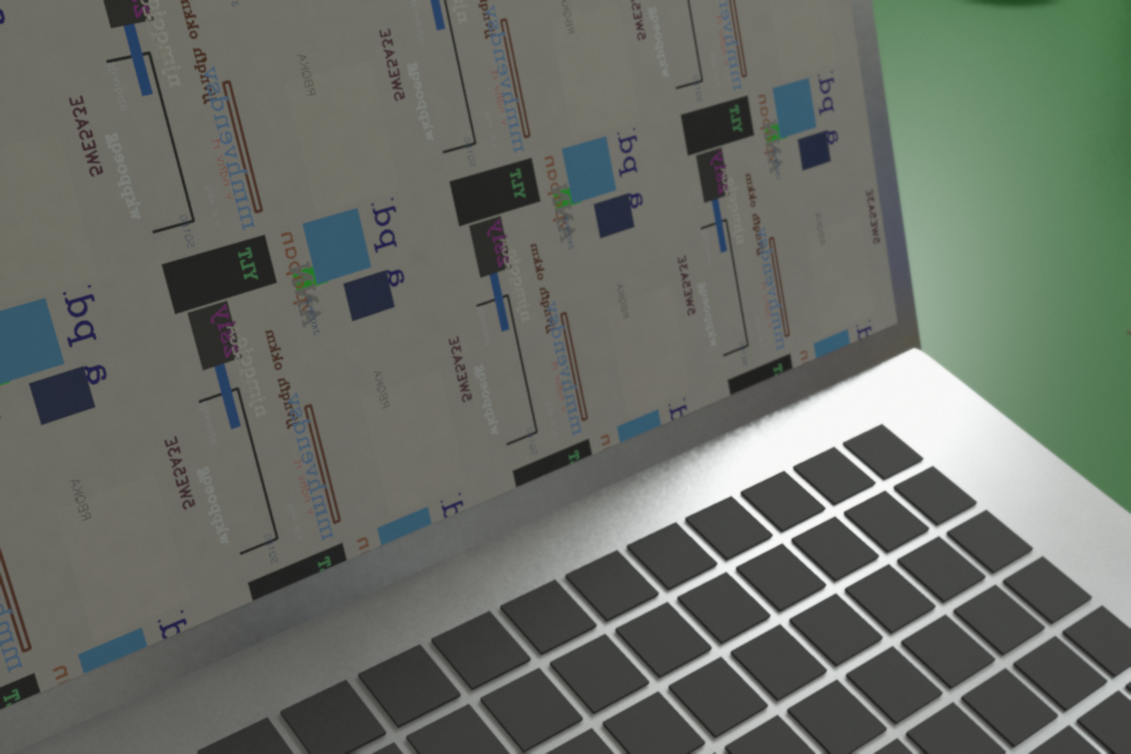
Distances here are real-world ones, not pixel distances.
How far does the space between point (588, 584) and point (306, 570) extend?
0.218 ft

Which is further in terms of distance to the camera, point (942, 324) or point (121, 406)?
point (942, 324)

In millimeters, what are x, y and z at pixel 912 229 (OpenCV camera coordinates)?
(118, -50, 524)

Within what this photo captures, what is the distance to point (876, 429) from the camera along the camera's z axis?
42.0cm

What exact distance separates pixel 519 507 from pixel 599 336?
47 millimetres

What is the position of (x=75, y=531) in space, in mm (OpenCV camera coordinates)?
(-98, 31, 309)

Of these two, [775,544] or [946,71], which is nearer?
[775,544]

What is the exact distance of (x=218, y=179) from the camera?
0.32 metres

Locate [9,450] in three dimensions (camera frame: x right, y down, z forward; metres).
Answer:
(-0.108, 0.014, 0.300)

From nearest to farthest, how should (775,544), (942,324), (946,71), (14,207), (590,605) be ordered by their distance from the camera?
(14,207) < (590,605) < (775,544) < (942,324) < (946,71)

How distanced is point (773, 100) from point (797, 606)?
135mm

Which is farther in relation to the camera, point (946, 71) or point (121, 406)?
point (946, 71)

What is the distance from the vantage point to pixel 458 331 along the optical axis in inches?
14.08

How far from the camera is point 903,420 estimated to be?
0.43m

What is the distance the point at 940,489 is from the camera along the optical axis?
0.41 meters

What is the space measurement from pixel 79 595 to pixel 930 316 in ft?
0.93

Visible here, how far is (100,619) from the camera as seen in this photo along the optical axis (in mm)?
314

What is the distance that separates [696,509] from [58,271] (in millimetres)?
167

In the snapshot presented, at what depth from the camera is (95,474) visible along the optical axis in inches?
12.21

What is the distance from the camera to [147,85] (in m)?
0.31

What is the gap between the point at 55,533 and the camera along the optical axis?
306mm

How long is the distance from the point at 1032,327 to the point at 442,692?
251 millimetres

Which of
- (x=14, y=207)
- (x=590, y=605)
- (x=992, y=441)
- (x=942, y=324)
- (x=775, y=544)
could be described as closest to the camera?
(x=14, y=207)
